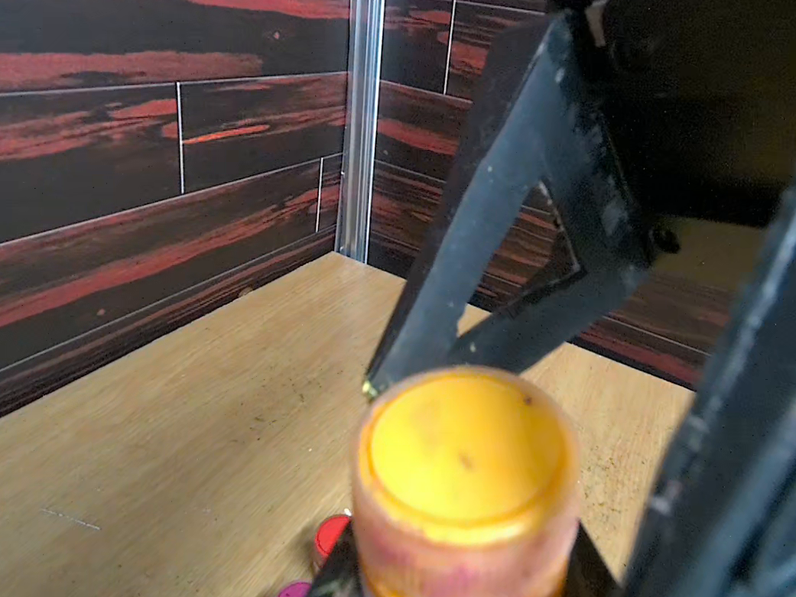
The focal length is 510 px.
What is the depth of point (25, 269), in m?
0.43
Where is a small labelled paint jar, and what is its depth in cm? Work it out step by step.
Pixel: (482, 437)
Edge pixels: (356, 533), (575, 533)
Span in pixels = 575 - 356 = 219 px
Actual span: about 2.9 cm
Depth = focal length * actual span / span in pixels = 510 * 2.9 / 219 = 6.8 cm
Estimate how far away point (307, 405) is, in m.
0.51
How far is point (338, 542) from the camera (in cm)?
8.5
